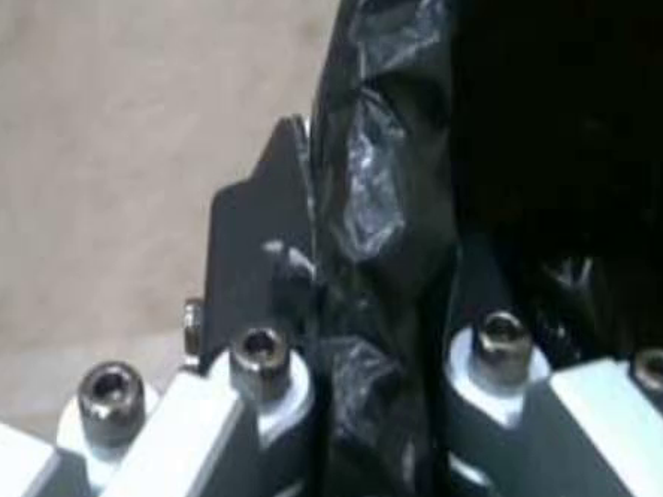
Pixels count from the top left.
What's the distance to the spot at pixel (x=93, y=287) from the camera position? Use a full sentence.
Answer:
From the lens, the spot at pixel (x=93, y=287) is about 55.4 cm away.
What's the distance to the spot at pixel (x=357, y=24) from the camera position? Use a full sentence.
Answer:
From the lens, the spot at pixel (x=357, y=24) is about 12.1 cm away.
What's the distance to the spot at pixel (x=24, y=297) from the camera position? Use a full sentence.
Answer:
From the lens, the spot at pixel (x=24, y=297) is about 55.0 cm away.
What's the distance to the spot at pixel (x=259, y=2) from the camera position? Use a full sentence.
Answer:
From the lens, the spot at pixel (x=259, y=2) is about 75.2 cm away.
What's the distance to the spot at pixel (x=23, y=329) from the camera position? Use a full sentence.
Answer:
From the lens, the spot at pixel (x=23, y=329) is about 53.2 cm away.
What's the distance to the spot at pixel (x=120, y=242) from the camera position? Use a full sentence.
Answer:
From the lens, the spot at pixel (x=120, y=242) is about 57.8 cm away.
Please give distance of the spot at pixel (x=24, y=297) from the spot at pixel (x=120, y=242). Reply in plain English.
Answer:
Straight-line distance, the spot at pixel (x=24, y=297) to the spot at pixel (x=120, y=242): 8.2 cm.
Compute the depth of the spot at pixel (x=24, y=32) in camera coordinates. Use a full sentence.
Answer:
The range from the camera to the spot at pixel (x=24, y=32) is 75.1 cm.
